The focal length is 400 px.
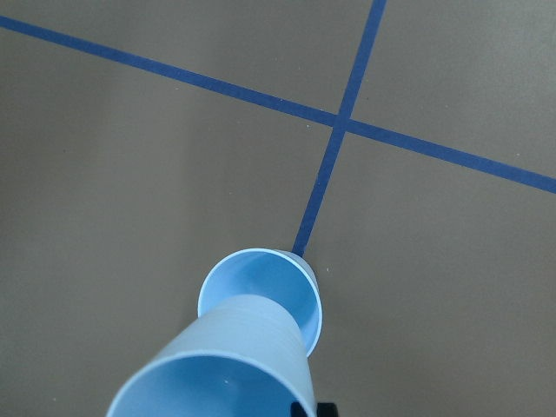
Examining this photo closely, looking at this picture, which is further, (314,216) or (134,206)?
(134,206)

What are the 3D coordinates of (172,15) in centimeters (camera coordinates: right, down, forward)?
(-8.9, -16.2, 33.9)

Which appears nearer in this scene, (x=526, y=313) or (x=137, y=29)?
(x=526, y=313)

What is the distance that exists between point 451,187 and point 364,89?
0.099m

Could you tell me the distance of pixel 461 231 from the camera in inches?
11.74

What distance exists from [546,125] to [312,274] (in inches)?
7.92

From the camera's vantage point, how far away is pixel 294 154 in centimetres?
32.0

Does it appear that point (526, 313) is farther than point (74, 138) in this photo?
No

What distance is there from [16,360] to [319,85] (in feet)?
1.197

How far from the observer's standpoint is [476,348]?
0.973 ft

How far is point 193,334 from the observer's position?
5.94 inches

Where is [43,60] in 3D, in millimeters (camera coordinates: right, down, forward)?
(-211, -132, 360)

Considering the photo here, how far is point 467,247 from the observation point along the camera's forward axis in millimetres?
298

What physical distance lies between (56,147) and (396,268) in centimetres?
31.0

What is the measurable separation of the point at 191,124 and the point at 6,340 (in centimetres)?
26.5

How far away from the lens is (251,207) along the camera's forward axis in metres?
0.326

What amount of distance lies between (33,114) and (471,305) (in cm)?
40.3

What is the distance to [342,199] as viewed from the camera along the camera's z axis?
31.4 centimetres

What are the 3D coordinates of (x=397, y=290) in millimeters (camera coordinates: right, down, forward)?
(91, 64, 307)

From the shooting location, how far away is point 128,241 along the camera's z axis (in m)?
0.346

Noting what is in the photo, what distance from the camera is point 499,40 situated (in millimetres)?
294
